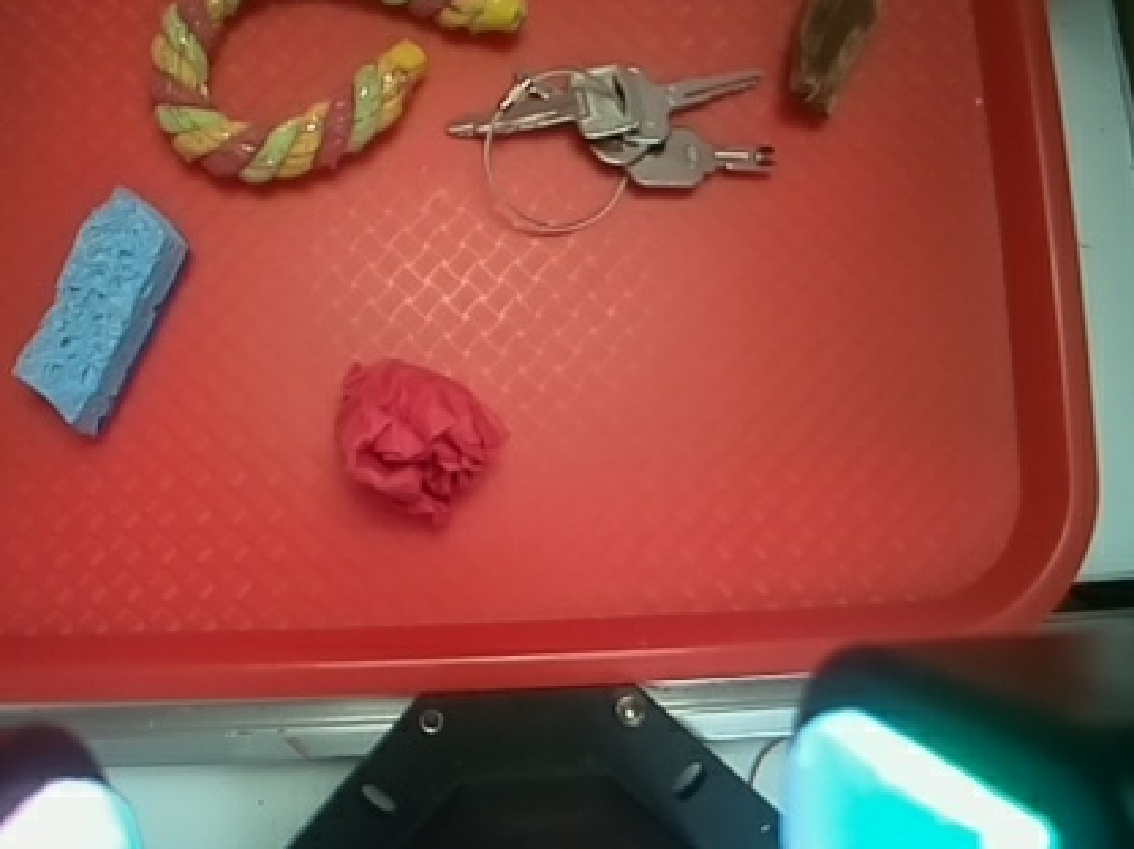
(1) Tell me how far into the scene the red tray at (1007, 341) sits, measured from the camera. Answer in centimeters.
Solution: about 29.9 centimeters
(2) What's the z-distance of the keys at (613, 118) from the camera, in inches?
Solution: about 11.4 inches
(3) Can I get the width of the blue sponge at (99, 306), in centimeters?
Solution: about 3.0 centimeters
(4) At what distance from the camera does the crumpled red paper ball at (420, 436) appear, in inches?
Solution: about 9.8 inches
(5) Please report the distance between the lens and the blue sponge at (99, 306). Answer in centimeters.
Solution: about 27.2 centimeters
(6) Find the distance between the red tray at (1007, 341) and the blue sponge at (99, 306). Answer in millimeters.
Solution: about 298 millimeters
